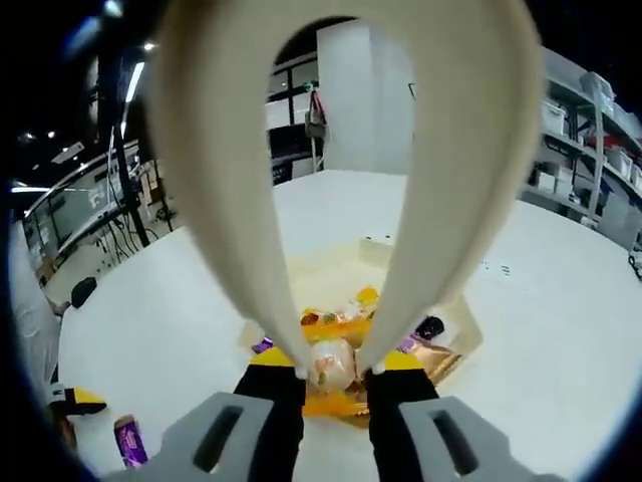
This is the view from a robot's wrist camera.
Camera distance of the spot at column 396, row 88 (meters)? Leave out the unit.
1.798
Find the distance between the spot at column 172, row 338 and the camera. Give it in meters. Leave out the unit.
0.175
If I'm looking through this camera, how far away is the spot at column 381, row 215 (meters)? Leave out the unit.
0.432
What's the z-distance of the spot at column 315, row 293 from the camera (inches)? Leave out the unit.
9.2
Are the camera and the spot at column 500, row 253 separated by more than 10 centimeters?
yep
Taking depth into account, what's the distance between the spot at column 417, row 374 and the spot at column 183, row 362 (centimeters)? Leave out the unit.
21.0
